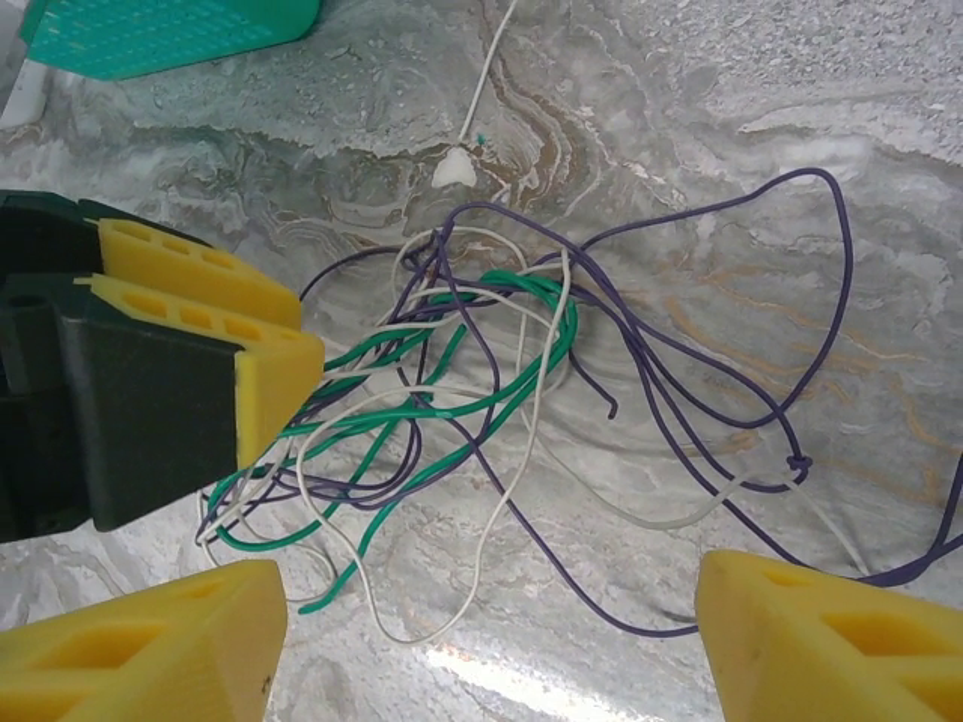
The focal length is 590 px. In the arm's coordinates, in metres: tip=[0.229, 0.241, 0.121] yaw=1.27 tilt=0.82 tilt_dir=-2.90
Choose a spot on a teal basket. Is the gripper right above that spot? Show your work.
Teal basket: at (95, 38)
Going straight down, the gripper lands at: (653, 541)
Offset right in the image ≈ -0.250 m
Offset up in the image ≈ 0.251 m
Image right, in the arm's axes = (cos(yaw), sin(yaw)) = (cos(1.27), sin(1.27)) = (0.296, 0.955)
Image up, in the arm's axes = (-sin(yaw), cos(yaw)) = (-0.955, 0.296)
Move = offset right × image right + offset up × image up = -0.250 × (0.296, 0.955) + 0.251 × (-0.955, 0.296) = (-0.314, -0.164) m
Goal = tip + move = (0.229, 0.241) + (-0.314, -0.164) = (-0.085, 0.077) m
Length of the move = √((-0.314)² + (-0.164)²) = 0.354 m
Lined up (within 0.02 m)? 0.354 ≥ 0.02, so no
